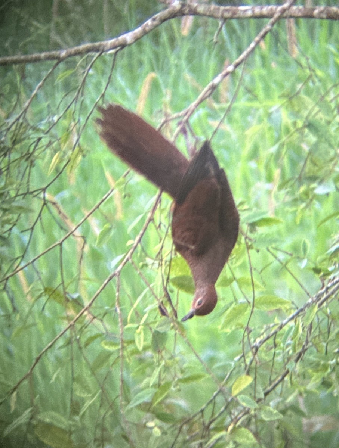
Edge to edge, the green leaf at 271,302 spans 2.3 centimeters.
Measured end to end, the green leaf at 271,302 is approximately 5.4 centimeters.
The green leaf at 271,302 lies at roughly 116.4 centimeters from the camera.
A gripper closing on the brown bird needs an opening of about 8.7 centimeters.
